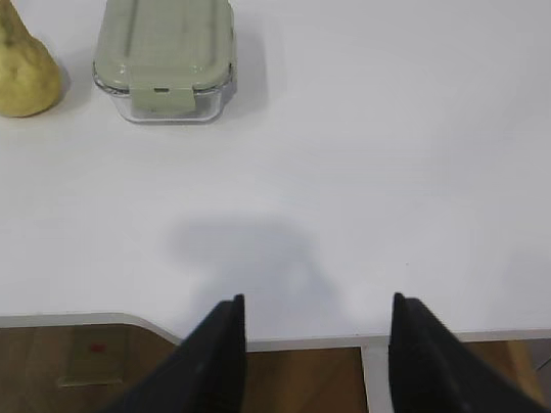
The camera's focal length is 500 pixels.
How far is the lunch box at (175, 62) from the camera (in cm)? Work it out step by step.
Physical size ≈ 10.5 cm
Edges: (93, 62), (235, 62)
Size in the image = 235 − 93 = 142 px
Depth = focal length × physical size / size in the image = 500 × 10.5 / 142 = 37.0 cm
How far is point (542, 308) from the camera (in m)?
0.355
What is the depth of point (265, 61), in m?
0.490
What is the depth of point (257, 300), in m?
0.339
